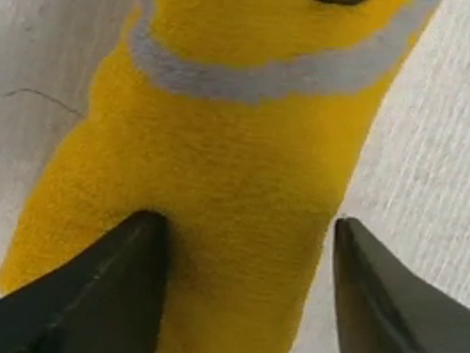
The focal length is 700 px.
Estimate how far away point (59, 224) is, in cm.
14.2
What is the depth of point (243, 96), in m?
0.132
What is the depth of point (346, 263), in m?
0.136
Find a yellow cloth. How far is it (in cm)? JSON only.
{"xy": [240, 87], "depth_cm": 13.1}
